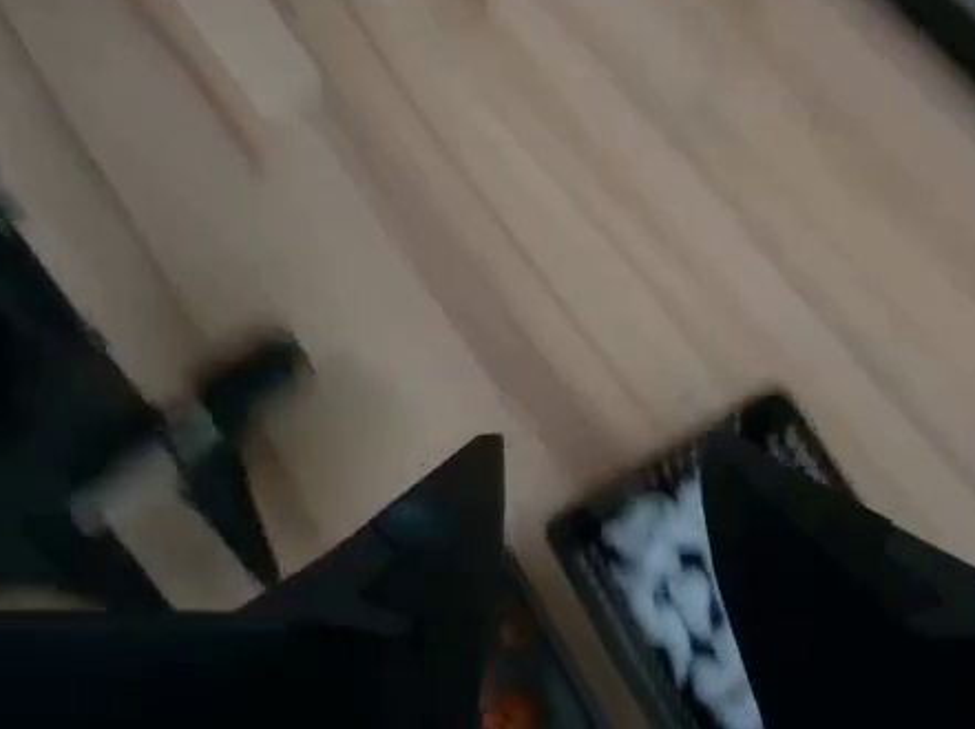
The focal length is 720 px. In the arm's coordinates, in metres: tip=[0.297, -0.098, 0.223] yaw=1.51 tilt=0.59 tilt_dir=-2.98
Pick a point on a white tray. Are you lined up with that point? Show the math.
White tray: at (675, 577)
Spot straight below the gripper: (631, 479)
Offset right in the picture ~ 0.017 m
Offset up in the picture ~ -0.040 m
Picture right, in the arm's axes = (cos(yaw), sin(yaw)) = (cos(1.51), sin(1.51)) = (0.061, 0.998)
Picture up, in the arm's axes = (-sin(yaw), cos(yaw)) = (-0.998, 0.061)
Move = offset right * picture right + offset up * picture up = 0.017 * (0.061, 0.998) + (-0.040) * (-0.998, 0.061) = (0.041, 0.015) m
Target = tip + move = (0.297, -0.098) + (0.041, 0.015) = (0.338, -0.083) m
Length of the move = sqrt(0.041**2 + 0.015**2) = 0.044 m
Lined up (within 0.02 m)? 0.044 >= 0.02, so no
